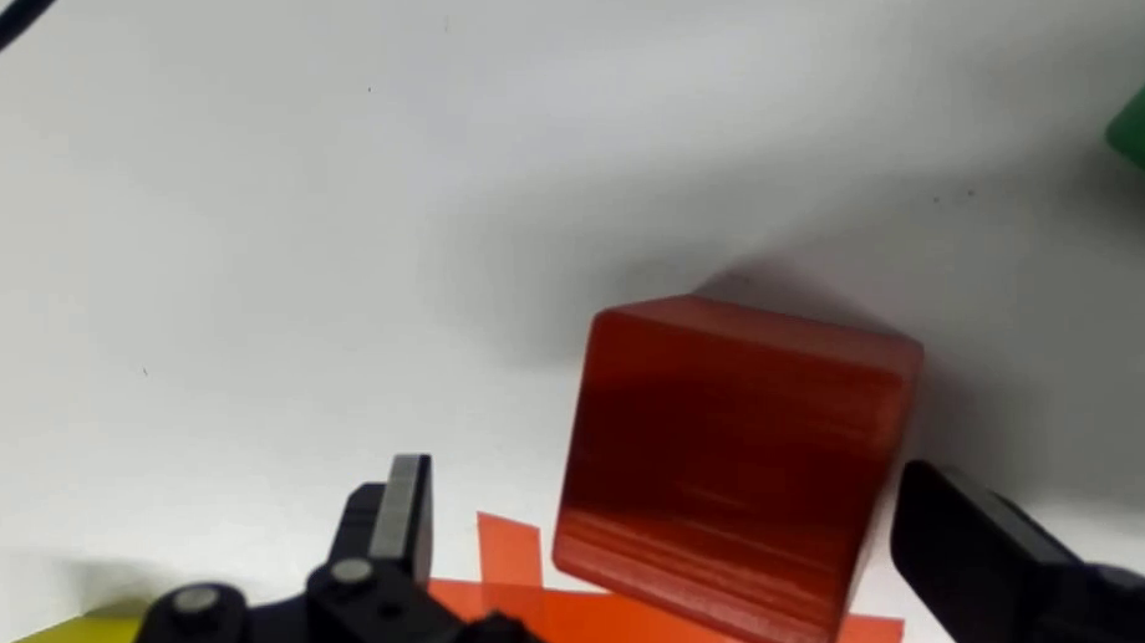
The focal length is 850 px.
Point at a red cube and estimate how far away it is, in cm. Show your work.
Pixel: (737, 458)
Opposite edges: (572, 440), (876, 506)
Span in pixels = √((876 - 572)² + (506 - 440)²) = 311 px
Actual span ≈ 5.2 cm
Depth = focal length · actual span / span in pixels = 850 · 5.2 / 311 = 14.2 cm
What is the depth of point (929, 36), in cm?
15.9
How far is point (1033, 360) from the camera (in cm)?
15.8
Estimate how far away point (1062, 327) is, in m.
0.155
